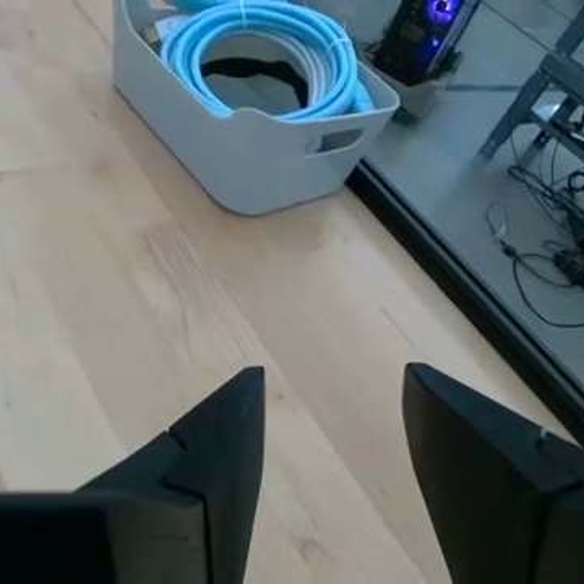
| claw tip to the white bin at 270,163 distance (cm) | 24.8 |
